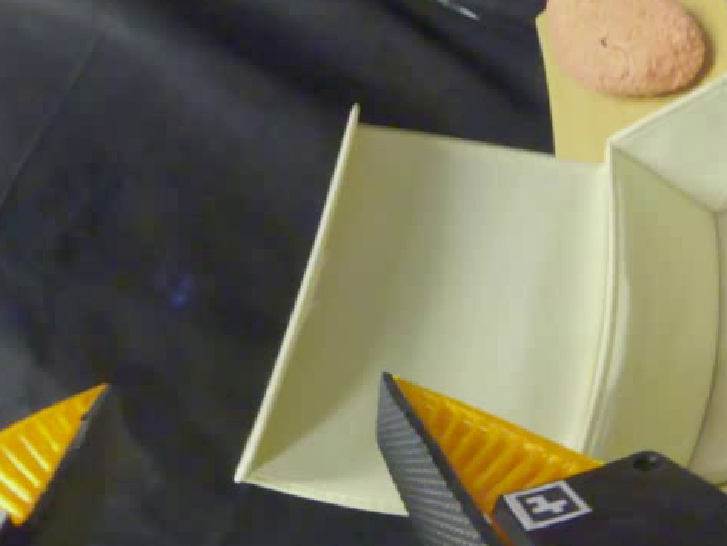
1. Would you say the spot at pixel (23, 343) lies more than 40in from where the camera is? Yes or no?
No
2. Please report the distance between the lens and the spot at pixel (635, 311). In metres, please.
The spot at pixel (635, 311) sits about 0.252m away.
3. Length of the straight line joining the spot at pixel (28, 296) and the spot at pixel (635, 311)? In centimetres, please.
About 55.7cm.
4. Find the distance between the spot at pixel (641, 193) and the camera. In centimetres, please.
The depth is 27.5cm.
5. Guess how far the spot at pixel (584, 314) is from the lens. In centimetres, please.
Around 26.1cm.
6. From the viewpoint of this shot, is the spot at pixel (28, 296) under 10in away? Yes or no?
No
